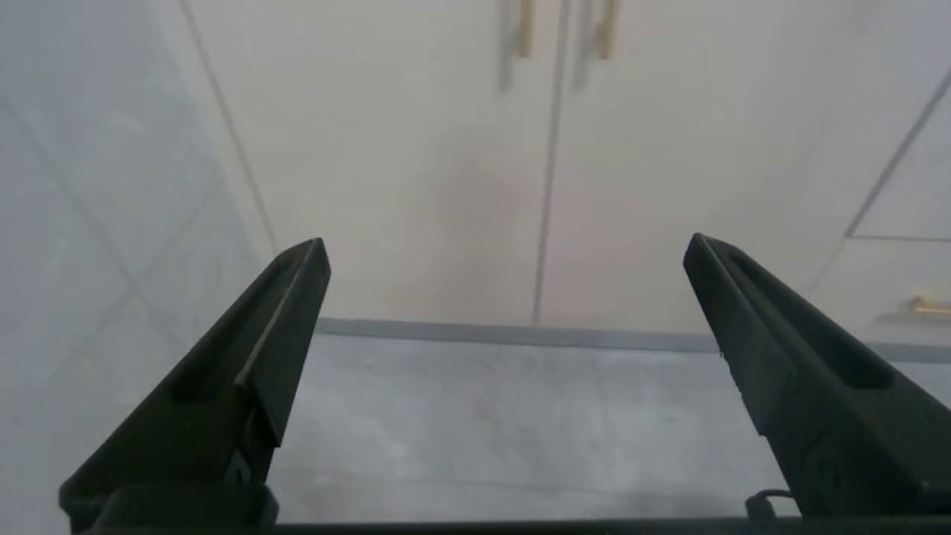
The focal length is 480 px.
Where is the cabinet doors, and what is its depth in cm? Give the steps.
Location: (446, 134)
Endpoints: (251, 162), (546, 162)
Size in the image = 546 - 251 = 295 px
True size ≈ 38.3 cm
Distance from the camera = focal length · true size / size in the image = 480 · 38.3 / 295 = 62.3 cm
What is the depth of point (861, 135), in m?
0.557
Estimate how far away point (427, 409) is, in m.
0.819
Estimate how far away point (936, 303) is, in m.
0.744
